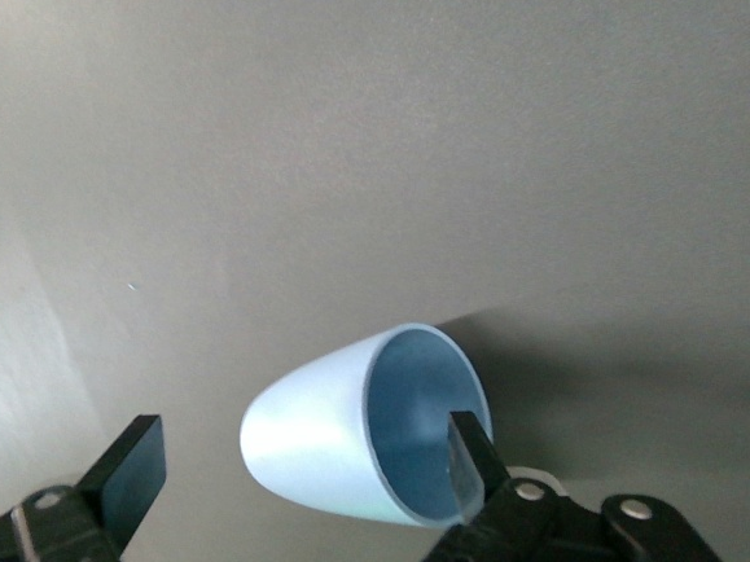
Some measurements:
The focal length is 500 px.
The gripper tips — how far from the cup near (345, 438)?
Answer: About 2.1cm
